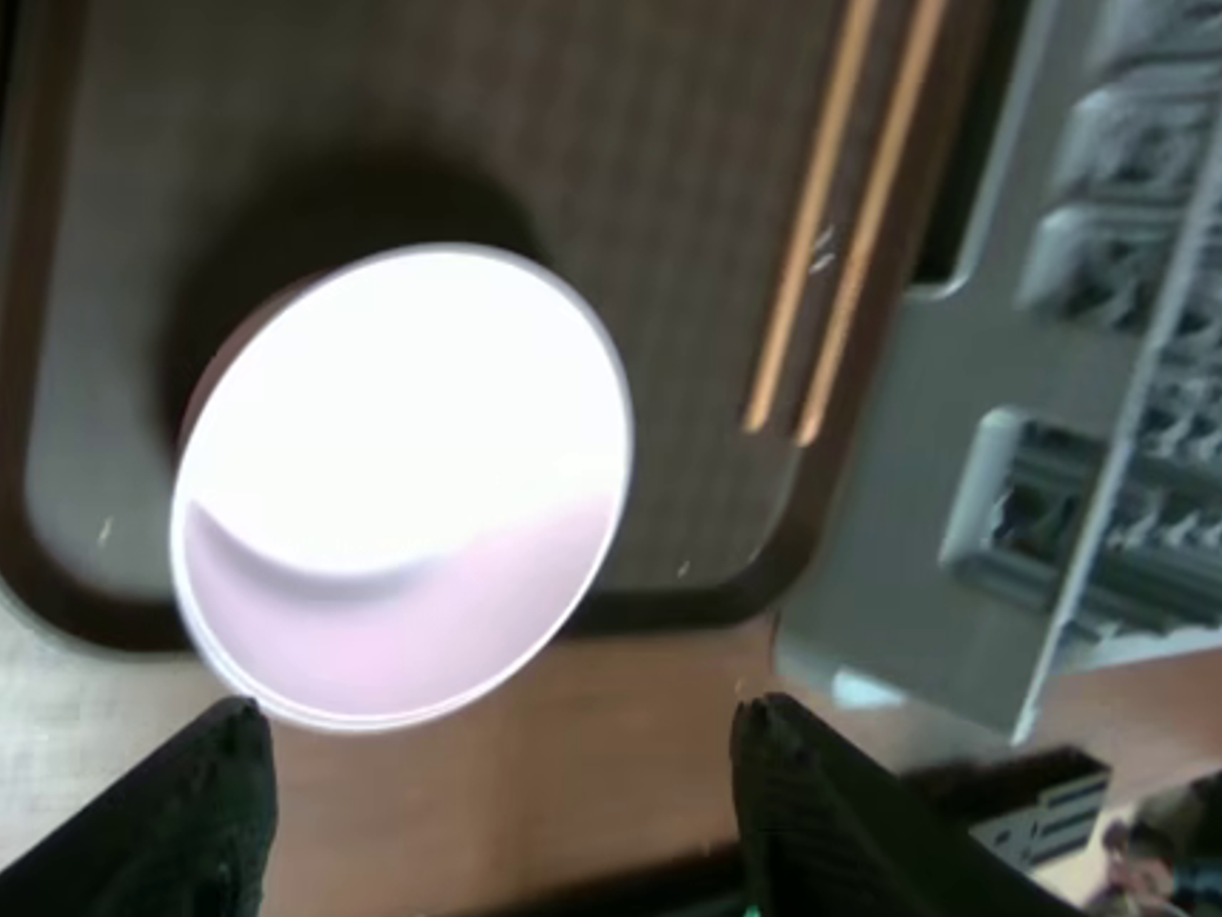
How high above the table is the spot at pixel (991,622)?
0.078 m
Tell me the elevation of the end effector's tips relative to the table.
0.161 m
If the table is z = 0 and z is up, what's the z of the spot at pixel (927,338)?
0.023 m
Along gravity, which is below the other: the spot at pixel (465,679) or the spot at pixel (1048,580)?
The spot at pixel (465,679)
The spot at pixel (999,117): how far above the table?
0.024 m
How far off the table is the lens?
0.229 m
